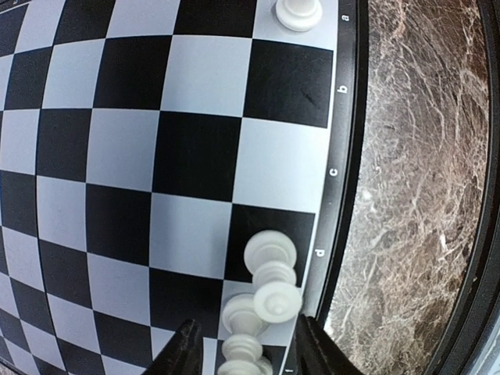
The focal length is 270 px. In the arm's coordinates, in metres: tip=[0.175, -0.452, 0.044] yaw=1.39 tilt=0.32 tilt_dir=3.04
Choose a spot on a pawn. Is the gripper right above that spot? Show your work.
Pawn: at (273, 308)
Where the gripper would land: (249, 330)
Offset right in the picture: about 0.007 m
Offset up in the picture: about 0.027 m
Picture right, in the arm's axes = (cos(yaw), sin(yaw)) = (cos(1.39), sin(1.39)) = (0.180, 0.984)
Picture up, in the arm's axes = (-sin(yaw), cos(yaw)) = (-0.984, 0.180)
Move = offset right * picture right + offset up * picture up = 0.007 * (0.180, 0.984) + 0.027 * (-0.984, 0.180) = (-0.025, 0.012) m
Goal = tip + move = (0.175, -0.452) + (-0.025, 0.012) = (0.150, -0.440) m
Length of the move = sqrt((-0.025)^2 + 0.012^2) = 0.028 m
Lined up (within 0.02 m)? 0.028 >= 0.02, so no
